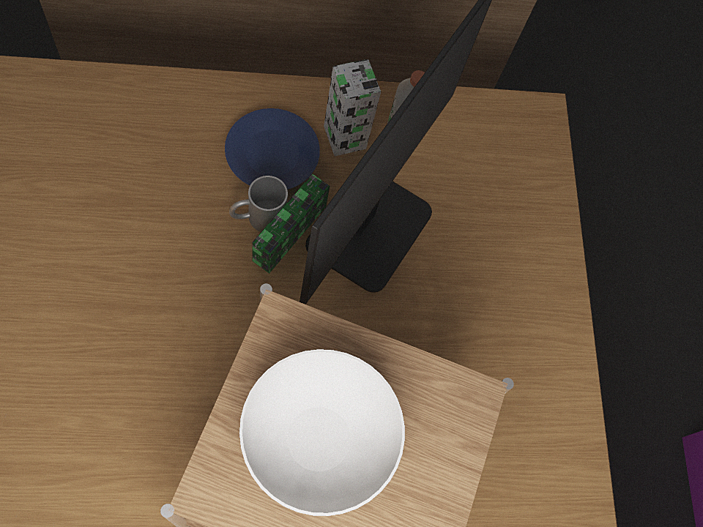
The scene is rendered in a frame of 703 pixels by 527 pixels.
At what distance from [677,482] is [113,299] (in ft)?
4.88

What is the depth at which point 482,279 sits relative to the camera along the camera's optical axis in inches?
59.06

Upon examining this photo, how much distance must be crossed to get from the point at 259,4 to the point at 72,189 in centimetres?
74.1

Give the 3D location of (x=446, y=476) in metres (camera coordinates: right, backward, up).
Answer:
(0.115, -0.970, -0.260)

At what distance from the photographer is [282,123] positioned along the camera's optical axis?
1565mm

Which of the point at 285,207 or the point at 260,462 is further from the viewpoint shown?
the point at 285,207

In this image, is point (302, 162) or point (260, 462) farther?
point (302, 162)

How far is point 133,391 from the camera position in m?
1.35

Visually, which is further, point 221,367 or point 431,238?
point 431,238

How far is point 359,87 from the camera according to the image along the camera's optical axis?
4.559 feet

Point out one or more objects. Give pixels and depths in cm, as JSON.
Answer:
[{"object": "monitor", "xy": [376, 176], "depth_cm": 117.8}, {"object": "box", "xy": [290, 223], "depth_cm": 140.1}]

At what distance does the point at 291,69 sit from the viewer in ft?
7.17

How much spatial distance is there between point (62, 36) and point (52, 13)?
88 millimetres

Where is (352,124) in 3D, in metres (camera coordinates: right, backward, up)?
(0.002, -1.466, 0.257)

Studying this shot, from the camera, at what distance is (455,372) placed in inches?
40.18

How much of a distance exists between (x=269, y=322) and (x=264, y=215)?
43.2 centimetres

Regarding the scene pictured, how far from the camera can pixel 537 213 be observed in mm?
1567

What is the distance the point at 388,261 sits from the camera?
1.48m
